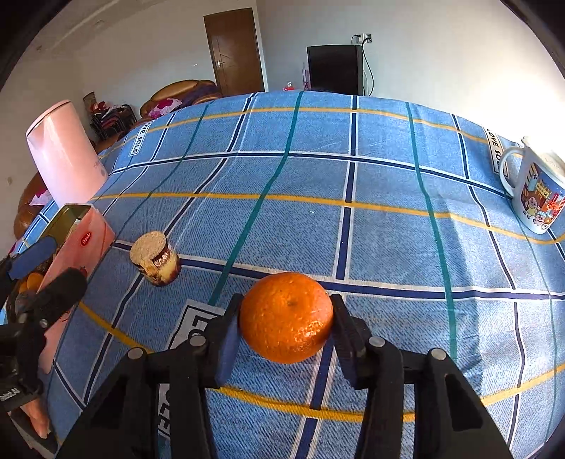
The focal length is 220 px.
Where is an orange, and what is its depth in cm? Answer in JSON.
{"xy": [286, 318], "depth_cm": 8.9}
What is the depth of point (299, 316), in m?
0.090
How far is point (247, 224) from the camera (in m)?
0.178
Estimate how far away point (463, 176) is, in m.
0.192
